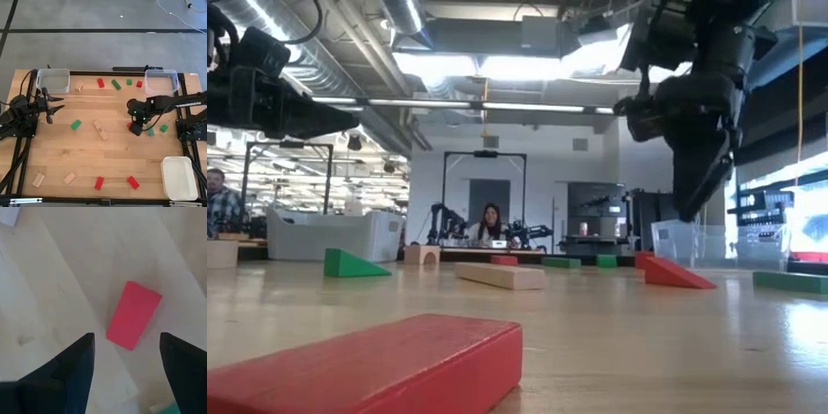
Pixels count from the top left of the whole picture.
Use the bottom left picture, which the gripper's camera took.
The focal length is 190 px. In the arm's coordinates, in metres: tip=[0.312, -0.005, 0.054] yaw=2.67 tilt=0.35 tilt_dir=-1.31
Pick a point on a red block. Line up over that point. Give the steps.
Red block: at (134, 314)
Where the gripper would land: (138, 324)
Gap right in the picture ≈ -0.004 m
Gap up in the picture ≈ 0.008 m
Picture right, in the arm's axes = (cos(yaw), sin(yaw)) = (cos(2.67), sin(2.67)) = (-0.891, 0.454)
Picture up, in the arm's axes = (-sin(yaw), cos(yaw)) = (-0.454, -0.891)
Move = gap right × picture right + gap up × picture up = -0.004 × (-0.891, 0.454) + 0.008 × (-0.454, -0.891) = (0.000, -0.009) m
Target = tip + move = (0.312, -0.005) + (0.000, -0.009) = (0.312, -0.014) m
Length of the move = √(0.000² + (-0.009)²) = 0.009 m
Lined up before the move (within 0.02 m)? 0.009 < 0.02, so yes
